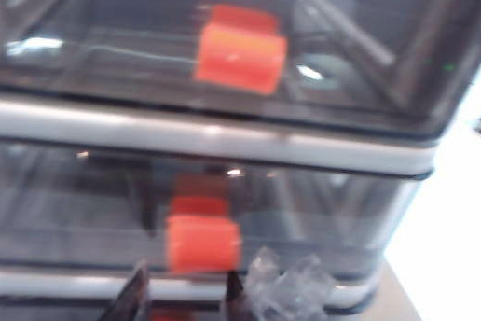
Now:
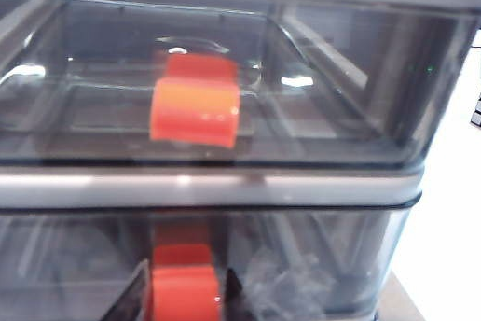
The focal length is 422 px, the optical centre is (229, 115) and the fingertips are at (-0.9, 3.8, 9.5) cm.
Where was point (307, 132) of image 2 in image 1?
[329, 101]
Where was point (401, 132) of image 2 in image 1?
[422, 107]
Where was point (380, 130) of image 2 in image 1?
[402, 104]
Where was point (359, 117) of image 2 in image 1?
[381, 93]
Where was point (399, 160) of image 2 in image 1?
[418, 132]
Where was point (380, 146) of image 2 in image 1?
[401, 118]
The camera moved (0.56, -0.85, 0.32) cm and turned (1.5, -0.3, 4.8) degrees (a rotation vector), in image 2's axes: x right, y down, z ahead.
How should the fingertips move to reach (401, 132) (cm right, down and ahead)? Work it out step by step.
Match in image 1: (422, 107)
Lens distortion: small
Without the rotation = (422, 107) rotated by (-1.5, 0.3, -4.8) degrees = (424, 102)
Disparity in y = 102 − 132 = -30 px
Pixels from centre = 102 − 115 = -13 px
Depth = (focal length × move down − pixels from centre × move ahead) / disparity = (422 × (-0.85) − (-13) × 0.32) / (-30) = (-358.7 − (-4.16)) / (-30) = -354.54 / (-30) = 11.8 cm
Right of the camera = (x − centre x) × depth / focal length = (401 − 229) × 11.8 / 422 = 4.8 cm
Down from the camera = (y − centre y) × depth / focal length = (132 − 115) × 11.8 / 422 = 0.5 cm
Offset = (right, down, depth) − fingertips = (4.8, 0.5, 11.8) − (-0.9, 3.8, 9.5) = (5.7, -3.3, 2.3) cm
If I closed now, would that point be between the fingertips? no
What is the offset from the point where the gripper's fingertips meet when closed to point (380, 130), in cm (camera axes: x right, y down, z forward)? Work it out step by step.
Match in image 1: (402, 104)
Lens distortion: small
Without the rotation = (402, 104) rotated by (-1.5, 0.3, -4.8) degrees = (403, 100)
Disparity in y = 100 − 130 = -30 px
Pixels from centre = 100 − 115 = -15 px
Depth = (focal length × move down − pixels from centre × move ahead) / disparity = (422 × (-0.85) − (-15) × 0.32) / (-30) = (-358.7 − (-4.8)) / (-30) = -353.9 / (-30) = 11.8 cm
Right of the camera = (x − centre x) × depth / focal length = (380 − 229) × 11.8 / 422 = 4.2 cm
Down from the camera = (y − centre y) × depth / focal length = (130 − 115) × 11.8 / 422 = 0.4 cm
Offset = (right, down, depth) − fingertips = (4.2, 0.4, 11.8) − (-0.9, 3.8, 9.5) = (5.1, -3.4, 2.3) cm
If I closed now, would that point be between the fingertips? no
